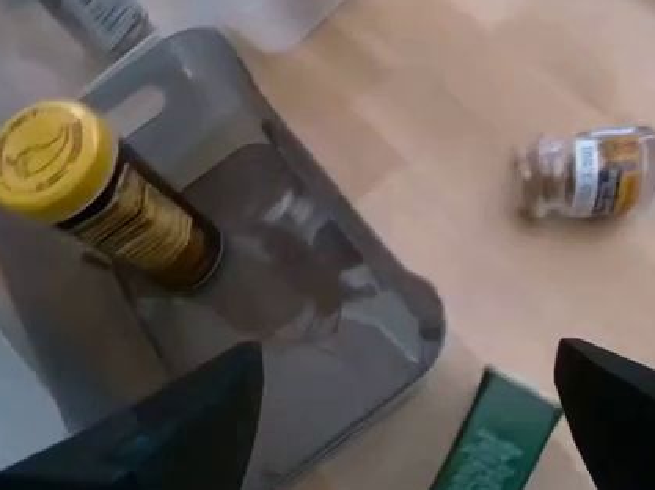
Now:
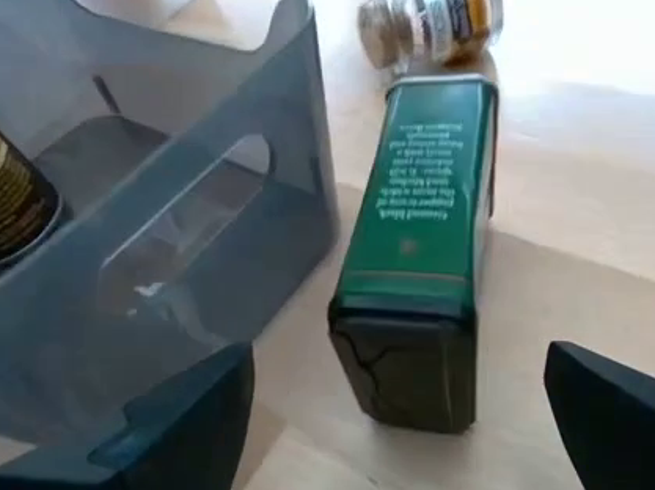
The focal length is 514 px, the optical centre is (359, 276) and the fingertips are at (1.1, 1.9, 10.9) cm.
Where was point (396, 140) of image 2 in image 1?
[471, 443]
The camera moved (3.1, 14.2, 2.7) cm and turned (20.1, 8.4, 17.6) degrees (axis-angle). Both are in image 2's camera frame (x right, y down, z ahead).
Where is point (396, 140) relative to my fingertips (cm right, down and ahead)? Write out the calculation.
Same point in image 1: (471, 443)
Lens distortion: small
Without the rotation = (471, 443) rotated by (-20.1, -8.4, -17.6) degrees = (490, 625)
Shift in y = 625 - 140 = 485 px
Pixels from centre = 625 - 276 = 349 px
Depth = (focal length × move down - pixels from centre × move ahead) / shift = (514 × 14.2 - 349 × 2.7) / 485 = (7298.8 - 942.3) / 485 = 6356.5 / 485 = 13.1 cm
Right of the camera = (x - centre x) × depth / focal length = (396 - 359) × 13.1 / 514 = 0.9 cm
Down from the camera = (y - centre y) × depth / focal length = (140 - 276) × 13.1 / 514 = -3.5 cm
From the fingertips = (right, down, depth) - fingertips = (0.9, -3.5, 13.1) - (1.1, 1.9, 10.9) = (-0.2, -5.4, 2.2) cm
Between the fingers? no
